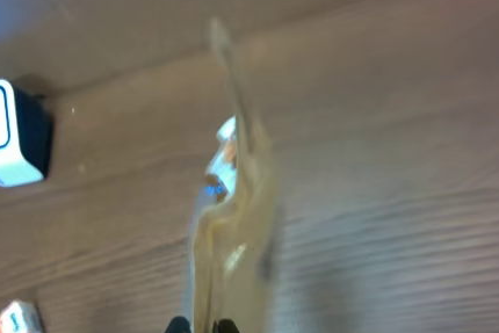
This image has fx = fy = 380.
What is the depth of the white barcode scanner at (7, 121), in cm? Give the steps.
True size ≈ 14.5 cm
Edges: (5, 80), (11, 186)
Size in the image = √((11 - 5)² + (186 - 80)²) = 106 px
Distance = focal length · true size / size in the image = 380 · 14.5 / 106 = 52.0 cm
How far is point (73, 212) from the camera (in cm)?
49.0
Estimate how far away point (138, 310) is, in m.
0.412
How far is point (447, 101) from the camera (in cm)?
36.7
